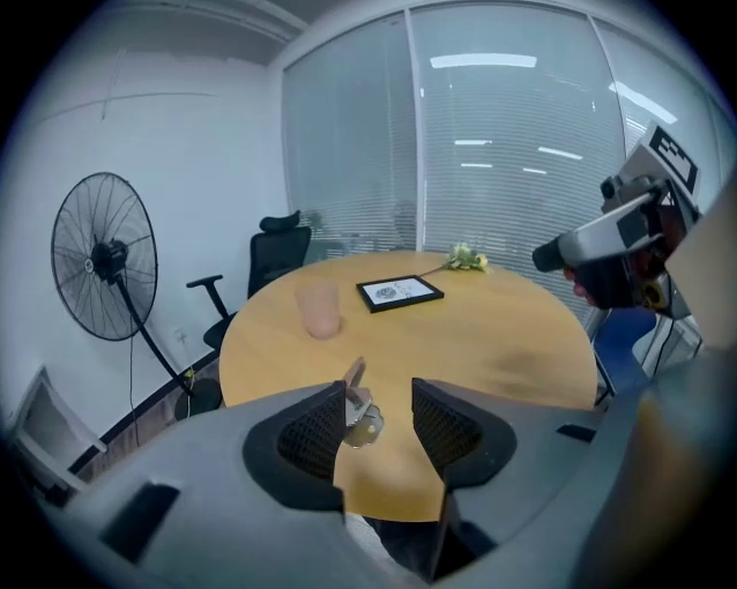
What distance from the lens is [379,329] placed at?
13.28 inches

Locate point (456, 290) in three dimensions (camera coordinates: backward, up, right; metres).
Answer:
(-0.473, 0.012, 0.257)

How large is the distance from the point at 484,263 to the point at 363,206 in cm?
77.1

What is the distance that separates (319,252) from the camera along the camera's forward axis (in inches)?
53.30

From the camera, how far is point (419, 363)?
25.5cm

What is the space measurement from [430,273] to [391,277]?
0.153 m

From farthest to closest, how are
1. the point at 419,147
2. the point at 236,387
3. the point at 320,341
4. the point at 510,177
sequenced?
the point at 419,147
the point at 510,177
the point at 320,341
the point at 236,387

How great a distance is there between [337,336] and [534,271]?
96.8cm

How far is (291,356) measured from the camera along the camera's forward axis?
28.2cm

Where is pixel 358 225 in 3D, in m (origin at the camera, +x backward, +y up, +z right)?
(-1.086, 0.447, -0.065)

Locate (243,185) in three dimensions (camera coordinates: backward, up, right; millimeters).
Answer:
(-1031, 824, -951)

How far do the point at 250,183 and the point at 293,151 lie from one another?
41.2cm

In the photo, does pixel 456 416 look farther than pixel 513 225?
No

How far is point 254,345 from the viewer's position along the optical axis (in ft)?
0.999

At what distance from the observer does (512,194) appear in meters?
0.594

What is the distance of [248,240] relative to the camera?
1.190 m

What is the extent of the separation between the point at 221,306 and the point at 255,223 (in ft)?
2.278

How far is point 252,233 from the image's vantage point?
47.02 inches

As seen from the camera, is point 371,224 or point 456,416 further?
point 371,224

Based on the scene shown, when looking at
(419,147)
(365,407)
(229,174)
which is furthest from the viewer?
(229,174)

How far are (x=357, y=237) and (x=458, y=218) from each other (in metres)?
0.630

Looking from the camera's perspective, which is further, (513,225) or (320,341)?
(513,225)

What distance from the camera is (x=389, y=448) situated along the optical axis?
149 mm
